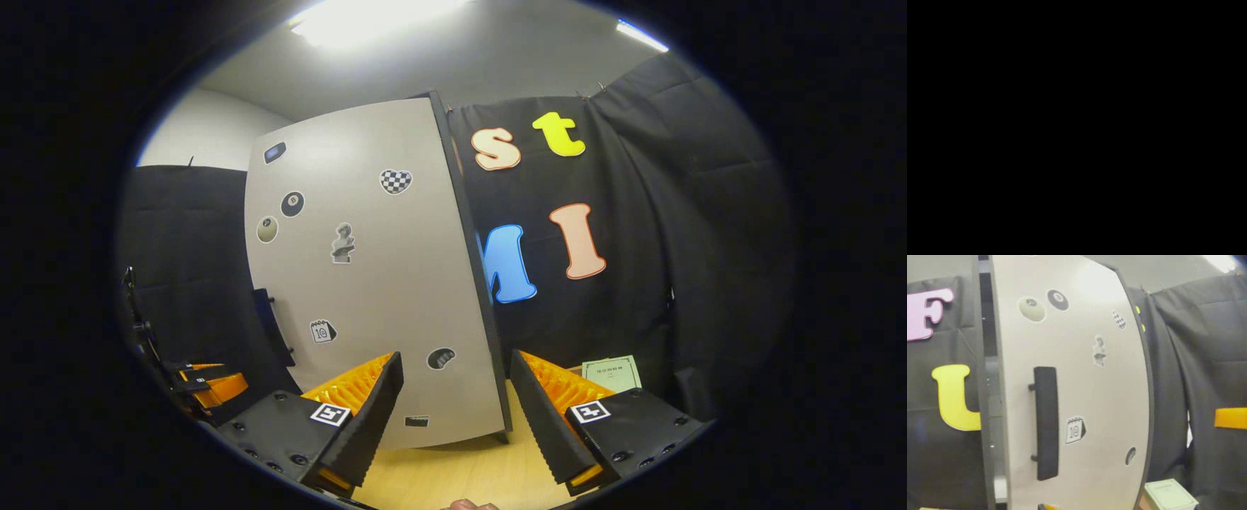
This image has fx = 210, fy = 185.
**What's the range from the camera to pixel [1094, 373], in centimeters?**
approx. 45.5 cm

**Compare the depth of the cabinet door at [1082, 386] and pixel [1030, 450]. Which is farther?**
the cabinet door at [1082, 386]

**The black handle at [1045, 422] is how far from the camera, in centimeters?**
approx. 34.3 cm

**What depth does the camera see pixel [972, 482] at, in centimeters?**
approx. 68.5 cm

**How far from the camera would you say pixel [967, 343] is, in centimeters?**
approx. 78.9 cm

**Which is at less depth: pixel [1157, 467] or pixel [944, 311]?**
pixel [944, 311]

